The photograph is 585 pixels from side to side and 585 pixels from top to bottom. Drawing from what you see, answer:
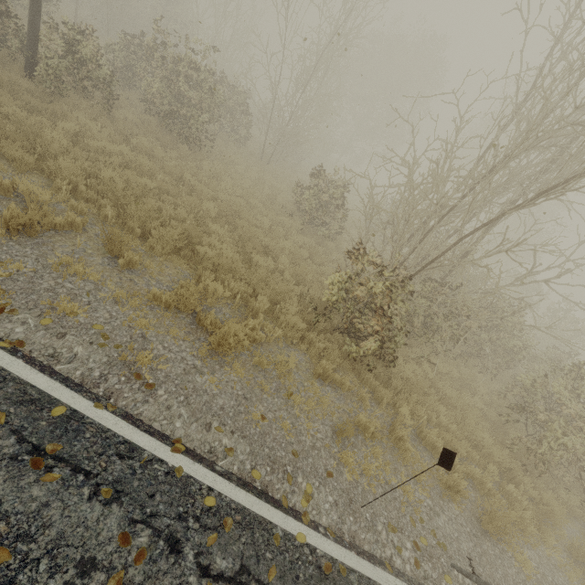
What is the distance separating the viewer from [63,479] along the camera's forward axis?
2.96 meters

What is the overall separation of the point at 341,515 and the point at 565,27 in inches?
431

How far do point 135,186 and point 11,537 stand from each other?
7.75 m

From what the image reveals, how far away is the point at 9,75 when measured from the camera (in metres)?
8.65

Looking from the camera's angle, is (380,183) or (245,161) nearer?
(245,161)

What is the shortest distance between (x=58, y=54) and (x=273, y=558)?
586 inches

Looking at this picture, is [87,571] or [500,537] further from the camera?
[500,537]

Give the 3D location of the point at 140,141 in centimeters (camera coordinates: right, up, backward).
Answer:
(-511, 508, -982)

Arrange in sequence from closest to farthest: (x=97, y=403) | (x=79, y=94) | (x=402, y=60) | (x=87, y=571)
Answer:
1. (x=87, y=571)
2. (x=97, y=403)
3. (x=79, y=94)
4. (x=402, y=60)

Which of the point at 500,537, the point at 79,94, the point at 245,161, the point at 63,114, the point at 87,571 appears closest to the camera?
the point at 87,571

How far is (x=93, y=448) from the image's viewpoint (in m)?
3.29

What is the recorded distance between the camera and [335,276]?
699 cm

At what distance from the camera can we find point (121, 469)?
328 centimetres

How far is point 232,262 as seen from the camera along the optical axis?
751cm

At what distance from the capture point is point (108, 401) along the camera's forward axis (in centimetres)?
383

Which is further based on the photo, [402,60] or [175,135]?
[402,60]

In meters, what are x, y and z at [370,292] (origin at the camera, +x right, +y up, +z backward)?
(1.94, 0.01, -7.26)

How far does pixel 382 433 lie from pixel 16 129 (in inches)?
444

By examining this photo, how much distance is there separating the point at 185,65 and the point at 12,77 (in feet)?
18.1

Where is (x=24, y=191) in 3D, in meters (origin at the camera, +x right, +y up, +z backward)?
(-4.82, 1.82, -5.26)

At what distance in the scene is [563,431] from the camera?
747 centimetres
